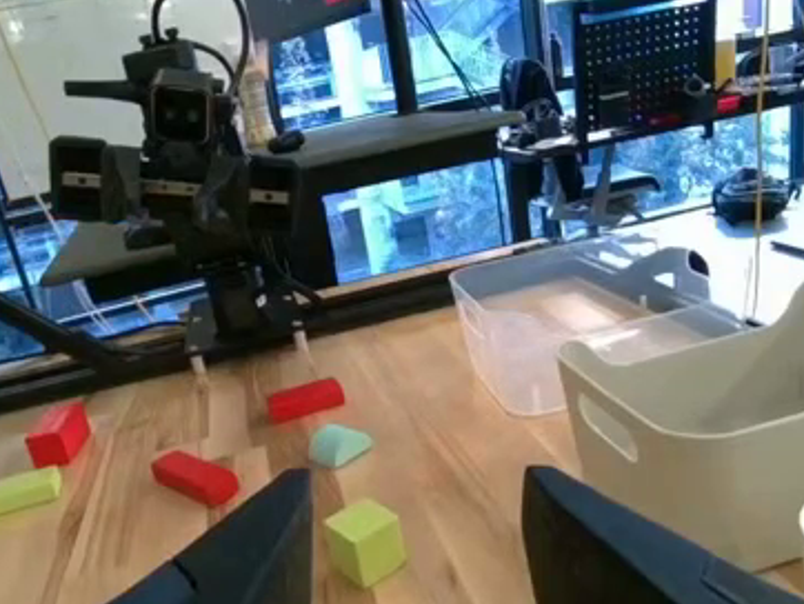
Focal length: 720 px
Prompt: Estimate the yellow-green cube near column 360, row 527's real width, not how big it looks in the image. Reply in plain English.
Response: The yellow-green cube near column 360, row 527 is approximately 40mm in width.

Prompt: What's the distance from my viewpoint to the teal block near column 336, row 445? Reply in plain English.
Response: Seen from the camera, the teal block near column 336, row 445 lies at a depth of 508mm.

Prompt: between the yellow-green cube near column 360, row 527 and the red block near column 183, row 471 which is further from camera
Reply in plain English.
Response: In this photo, of the yellow-green cube near column 360, row 527 and the red block near column 183, row 471, the more distant one is the red block.

